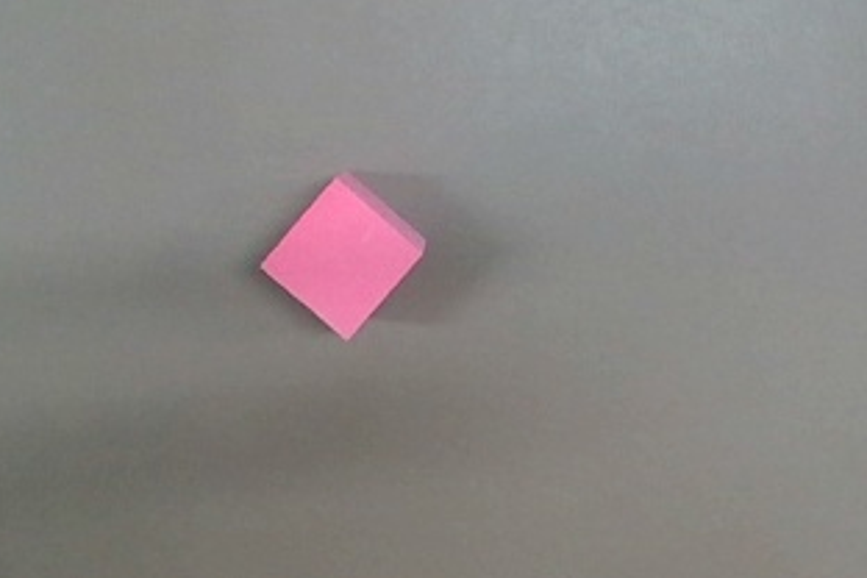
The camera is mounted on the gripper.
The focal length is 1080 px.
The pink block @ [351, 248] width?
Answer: Something like 5.6 centimetres.
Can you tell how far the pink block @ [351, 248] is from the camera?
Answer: 54.6 centimetres from the camera.
